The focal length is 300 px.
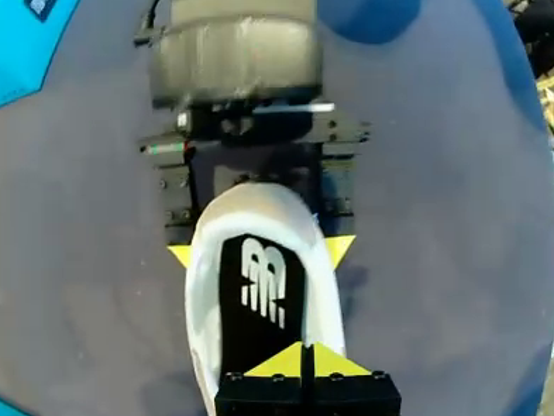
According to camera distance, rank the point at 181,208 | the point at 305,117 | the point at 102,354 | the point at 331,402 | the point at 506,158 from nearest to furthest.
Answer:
the point at 331,402 → the point at 305,117 → the point at 181,208 → the point at 102,354 → the point at 506,158

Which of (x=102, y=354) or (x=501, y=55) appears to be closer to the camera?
(x=102, y=354)

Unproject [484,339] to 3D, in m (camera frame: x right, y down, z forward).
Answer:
(0.208, 0.131, 0.227)

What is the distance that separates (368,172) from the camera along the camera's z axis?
0.813 ft

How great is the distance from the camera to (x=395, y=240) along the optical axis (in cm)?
24.0

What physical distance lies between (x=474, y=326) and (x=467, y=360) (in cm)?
3.7

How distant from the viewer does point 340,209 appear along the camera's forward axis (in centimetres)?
17.3

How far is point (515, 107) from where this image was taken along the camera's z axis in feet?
0.850

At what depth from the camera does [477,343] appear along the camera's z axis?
22.6 centimetres

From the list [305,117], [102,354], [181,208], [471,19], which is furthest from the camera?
[471,19]

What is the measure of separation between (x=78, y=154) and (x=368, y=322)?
0.319 meters

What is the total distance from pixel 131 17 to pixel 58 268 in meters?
0.289

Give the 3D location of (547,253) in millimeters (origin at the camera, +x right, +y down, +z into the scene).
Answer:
(311, 46, 237)

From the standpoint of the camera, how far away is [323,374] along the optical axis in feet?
0.276

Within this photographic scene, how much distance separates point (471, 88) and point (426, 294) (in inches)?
9.07

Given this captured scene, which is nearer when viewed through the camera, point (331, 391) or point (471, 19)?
point (331, 391)

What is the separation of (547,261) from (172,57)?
0.393m

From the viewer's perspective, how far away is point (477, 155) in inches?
9.86

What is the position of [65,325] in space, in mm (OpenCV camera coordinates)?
(-218, 111, 229)

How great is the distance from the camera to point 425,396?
0.220m

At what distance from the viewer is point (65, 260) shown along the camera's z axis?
0.778ft

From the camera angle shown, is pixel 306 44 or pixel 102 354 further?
pixel 102 354
